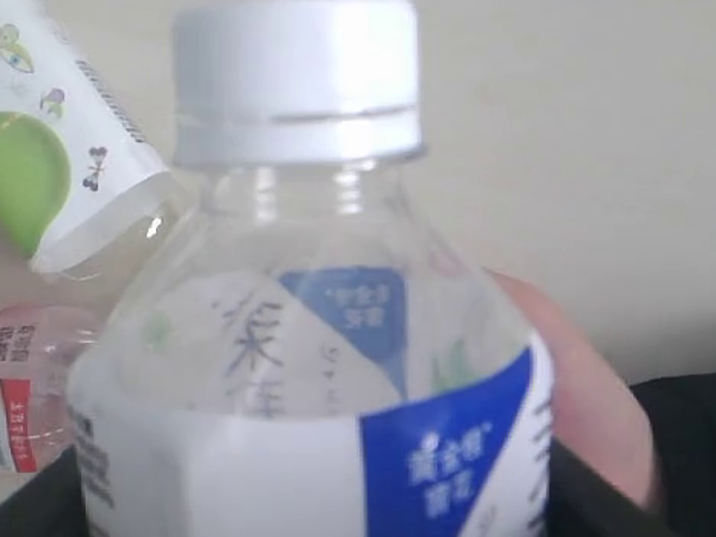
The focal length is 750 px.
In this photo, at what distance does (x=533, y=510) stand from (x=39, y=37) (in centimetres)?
24.3

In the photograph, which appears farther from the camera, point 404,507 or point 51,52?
point 51,52

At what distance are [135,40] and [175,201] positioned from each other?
72mm

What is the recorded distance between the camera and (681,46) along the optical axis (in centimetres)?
34.2

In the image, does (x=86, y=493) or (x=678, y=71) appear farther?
(x=678, y=71)

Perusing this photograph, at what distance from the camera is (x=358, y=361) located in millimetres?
83

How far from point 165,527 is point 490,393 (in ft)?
0.124

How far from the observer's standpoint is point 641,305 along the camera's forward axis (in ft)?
1.116

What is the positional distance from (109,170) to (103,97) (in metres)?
0.031

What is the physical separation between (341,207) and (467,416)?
0.099ft

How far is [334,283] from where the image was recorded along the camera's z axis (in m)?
0.089

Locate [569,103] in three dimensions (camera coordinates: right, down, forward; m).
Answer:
(0.093, -0.073, 0.339)

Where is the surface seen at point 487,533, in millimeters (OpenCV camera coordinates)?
(14, 30, 86)

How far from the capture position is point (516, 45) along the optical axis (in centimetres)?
33.8

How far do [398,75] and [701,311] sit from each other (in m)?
0.294

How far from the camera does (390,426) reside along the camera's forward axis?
0.078 m

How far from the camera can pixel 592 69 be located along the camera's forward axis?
0.340 metres

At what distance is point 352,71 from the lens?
8.6 cm

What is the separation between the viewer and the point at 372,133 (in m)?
0.089

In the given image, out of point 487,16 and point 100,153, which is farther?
point 487,16

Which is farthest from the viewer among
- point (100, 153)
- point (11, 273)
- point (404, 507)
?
point (11, 273)

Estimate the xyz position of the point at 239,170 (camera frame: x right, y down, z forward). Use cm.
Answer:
(-1.4, -1.2, 9.1)

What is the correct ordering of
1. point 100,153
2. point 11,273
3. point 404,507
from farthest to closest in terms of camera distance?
point 11,273 > point 100,153 > point 404,507
